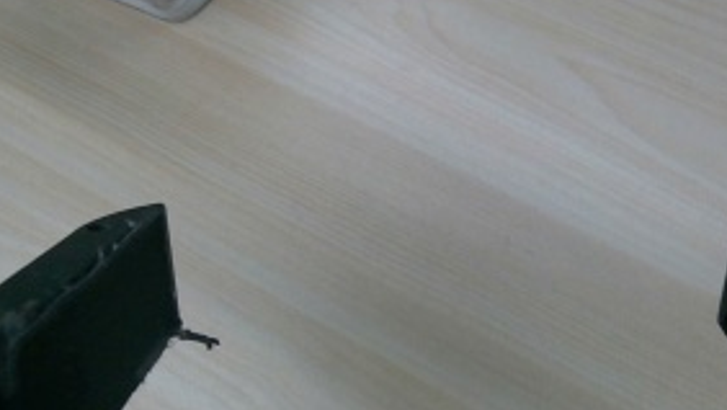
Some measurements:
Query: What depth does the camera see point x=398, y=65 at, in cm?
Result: 24.7 centimeters
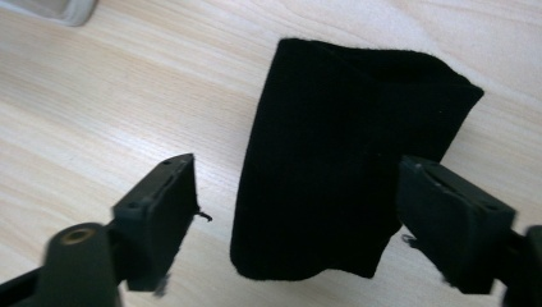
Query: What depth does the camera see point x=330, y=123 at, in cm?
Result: 13.3 centimeters
